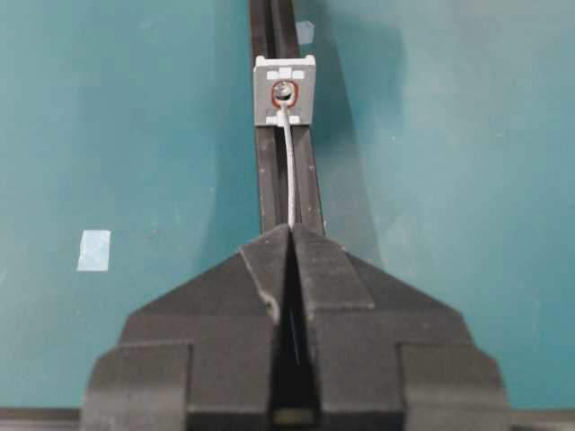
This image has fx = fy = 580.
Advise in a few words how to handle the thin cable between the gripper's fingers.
Grip gently, avoid kinking or yanking
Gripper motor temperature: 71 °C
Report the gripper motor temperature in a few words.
71 °C
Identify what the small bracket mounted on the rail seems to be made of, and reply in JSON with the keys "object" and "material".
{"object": "bracket", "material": "metal"}
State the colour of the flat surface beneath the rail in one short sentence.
The surface is teal.
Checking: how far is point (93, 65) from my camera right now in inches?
10.8 in
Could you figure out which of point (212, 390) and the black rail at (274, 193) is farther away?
the black rail at (274, 193)
